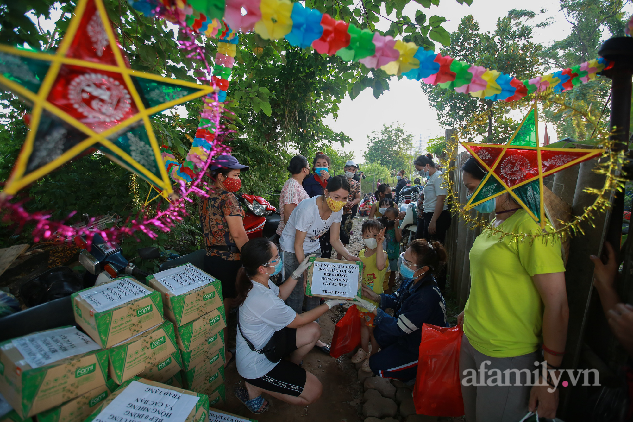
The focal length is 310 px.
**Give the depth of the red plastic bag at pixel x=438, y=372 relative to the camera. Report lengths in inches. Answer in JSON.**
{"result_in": 57.5}

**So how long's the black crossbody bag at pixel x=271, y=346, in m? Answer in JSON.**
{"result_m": 0.276}

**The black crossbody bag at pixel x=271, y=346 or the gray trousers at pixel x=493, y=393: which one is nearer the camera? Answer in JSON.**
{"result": "gray trousers"}

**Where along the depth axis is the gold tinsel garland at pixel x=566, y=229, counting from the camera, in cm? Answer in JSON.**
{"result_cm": 107.2}

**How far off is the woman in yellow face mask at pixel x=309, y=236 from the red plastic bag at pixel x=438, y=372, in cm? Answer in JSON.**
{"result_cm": 107.1}

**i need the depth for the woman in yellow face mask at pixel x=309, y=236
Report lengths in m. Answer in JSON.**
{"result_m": 2.117}

